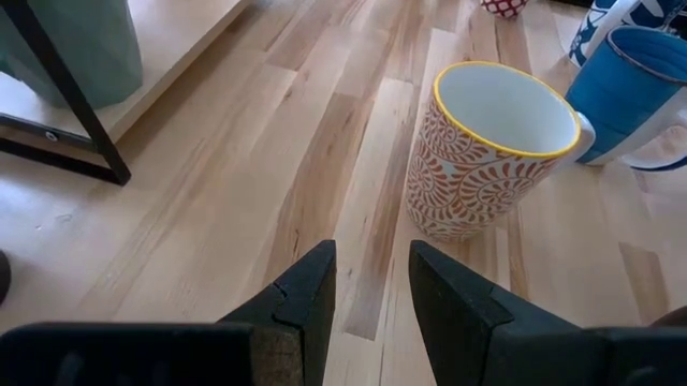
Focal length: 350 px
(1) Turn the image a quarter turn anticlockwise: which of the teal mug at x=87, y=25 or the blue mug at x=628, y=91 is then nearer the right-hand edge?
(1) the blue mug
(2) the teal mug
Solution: 1
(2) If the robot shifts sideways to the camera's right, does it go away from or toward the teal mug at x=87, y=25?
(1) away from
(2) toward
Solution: 1
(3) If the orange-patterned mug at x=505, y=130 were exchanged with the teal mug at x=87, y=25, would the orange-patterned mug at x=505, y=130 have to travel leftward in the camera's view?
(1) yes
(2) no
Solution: 1
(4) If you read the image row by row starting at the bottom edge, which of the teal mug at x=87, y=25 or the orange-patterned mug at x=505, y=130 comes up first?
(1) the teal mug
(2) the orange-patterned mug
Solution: 2
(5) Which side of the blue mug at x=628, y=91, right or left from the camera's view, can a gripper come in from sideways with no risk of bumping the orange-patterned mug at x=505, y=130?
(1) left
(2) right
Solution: 2
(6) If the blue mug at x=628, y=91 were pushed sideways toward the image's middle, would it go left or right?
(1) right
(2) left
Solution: 2
